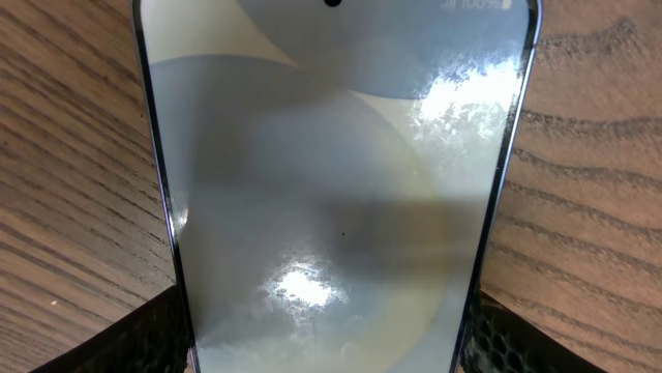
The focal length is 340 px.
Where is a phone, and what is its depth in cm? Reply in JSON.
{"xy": [334, 105], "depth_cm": 6.9}
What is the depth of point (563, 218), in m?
0.086
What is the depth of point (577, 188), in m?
0.083
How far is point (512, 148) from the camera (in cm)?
7.9
